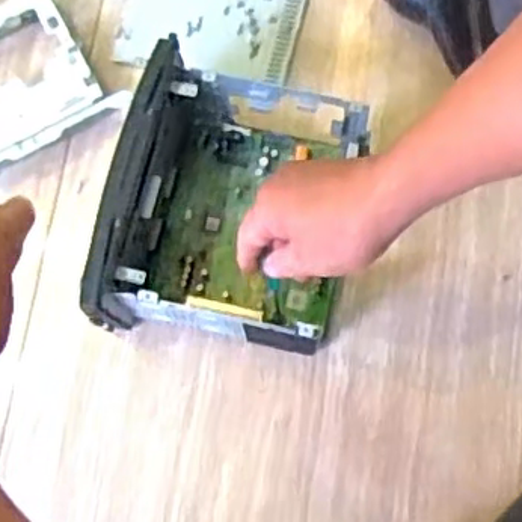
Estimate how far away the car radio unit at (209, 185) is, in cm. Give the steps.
Endpoints: (173, 34), (100, 326)
True size ≈ 23.1 cm
Size in pixels = √((173 - 100)² + (326 - 34)²) = 301 px
Focal length ≈ 860 px
Depth = focal length × true size / size in pixels = 860 × 23.1 / 301 = 66.0 cm
